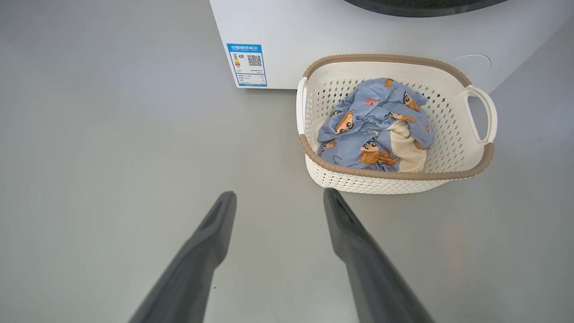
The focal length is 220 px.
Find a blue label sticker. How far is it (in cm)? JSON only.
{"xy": [245, 54], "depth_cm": 40.3}
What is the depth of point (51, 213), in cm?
39.5
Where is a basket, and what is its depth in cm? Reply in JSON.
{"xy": [459, 154], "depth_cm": 33.5}
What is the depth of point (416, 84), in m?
0.388
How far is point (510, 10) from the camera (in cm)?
29.4
